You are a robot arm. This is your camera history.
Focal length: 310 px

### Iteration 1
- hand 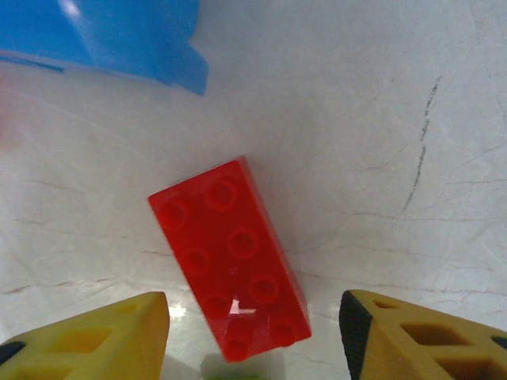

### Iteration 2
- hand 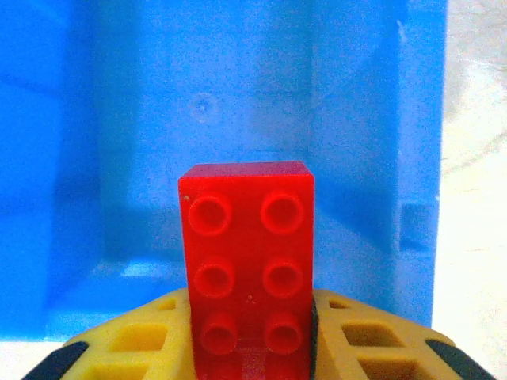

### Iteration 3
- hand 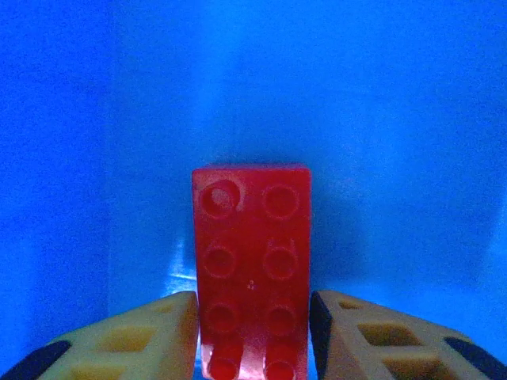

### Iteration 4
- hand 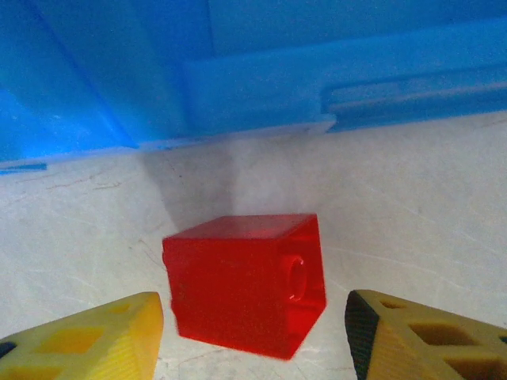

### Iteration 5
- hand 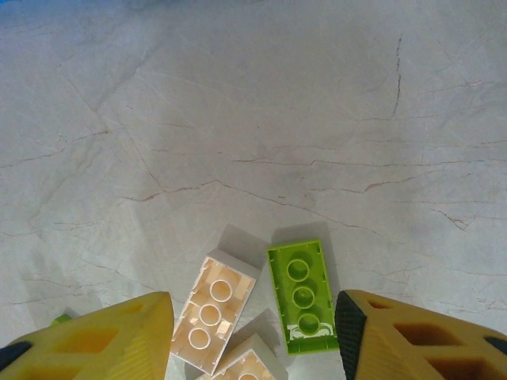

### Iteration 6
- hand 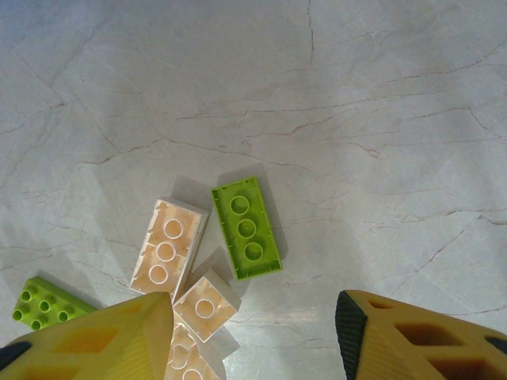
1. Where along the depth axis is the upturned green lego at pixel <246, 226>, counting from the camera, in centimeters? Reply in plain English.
20.7 cm, roughly.
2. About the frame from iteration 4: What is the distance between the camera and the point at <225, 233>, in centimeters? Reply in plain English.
Somewhere near 9.3 cm.
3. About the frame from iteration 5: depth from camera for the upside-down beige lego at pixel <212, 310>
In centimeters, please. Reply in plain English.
I'd estimate 17.9 cm.
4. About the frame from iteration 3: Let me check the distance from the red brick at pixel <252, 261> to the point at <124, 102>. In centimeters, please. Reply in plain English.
Close to 6.7 cm.
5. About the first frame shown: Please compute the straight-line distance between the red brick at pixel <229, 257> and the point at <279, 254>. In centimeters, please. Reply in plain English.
They're about 1.5 cm apart.
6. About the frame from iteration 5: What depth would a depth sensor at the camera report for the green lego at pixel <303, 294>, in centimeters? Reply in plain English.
Around 18.1 cm.
